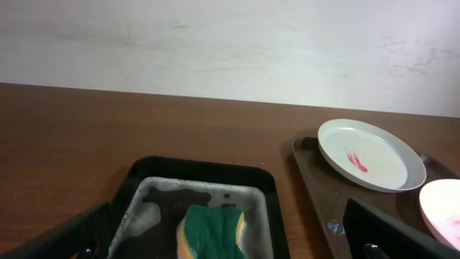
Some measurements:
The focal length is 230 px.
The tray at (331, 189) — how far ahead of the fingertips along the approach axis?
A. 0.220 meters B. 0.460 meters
A. 0.220 meters
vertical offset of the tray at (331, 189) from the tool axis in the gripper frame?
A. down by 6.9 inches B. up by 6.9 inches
A. down by 6.9 inches
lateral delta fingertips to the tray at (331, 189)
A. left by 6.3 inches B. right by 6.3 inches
B. right by 6.3 inches
